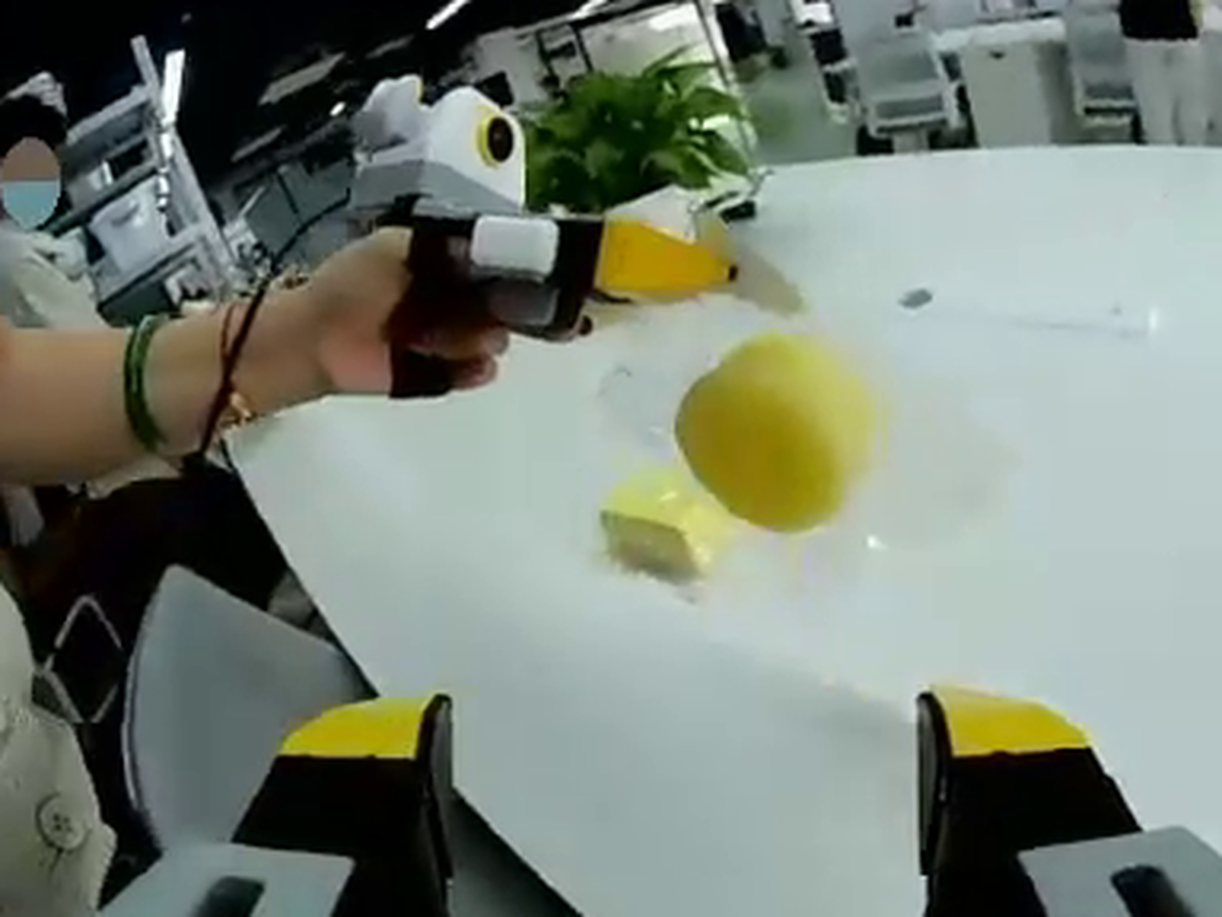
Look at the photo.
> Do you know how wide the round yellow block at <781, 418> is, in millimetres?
around 72 millimetres
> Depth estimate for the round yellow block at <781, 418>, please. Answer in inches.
around 9.4 inches
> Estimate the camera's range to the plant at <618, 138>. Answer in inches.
around 33.9 inches
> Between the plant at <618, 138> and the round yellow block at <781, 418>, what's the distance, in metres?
around 0.733 metres
